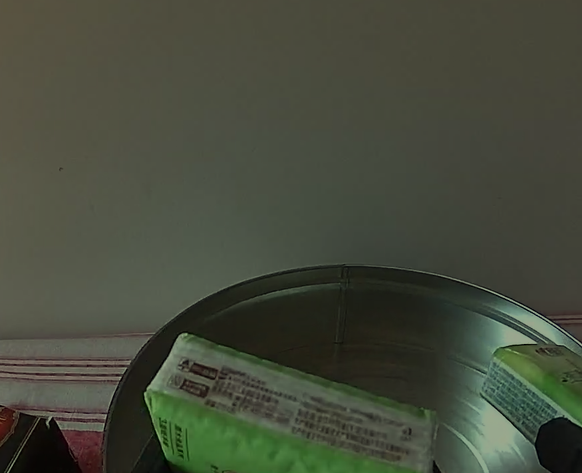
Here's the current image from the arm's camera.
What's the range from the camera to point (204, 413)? Looks like 8.1 centimetres.
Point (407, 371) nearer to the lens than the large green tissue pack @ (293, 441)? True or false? False.
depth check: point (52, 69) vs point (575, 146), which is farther Point (575, 146), it's more distant.
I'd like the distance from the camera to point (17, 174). That's 27.3 centimetres.
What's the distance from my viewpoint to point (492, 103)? Roughly 28.9 centimetres from the viewpoint.
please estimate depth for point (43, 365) About 25.2 centimetres.
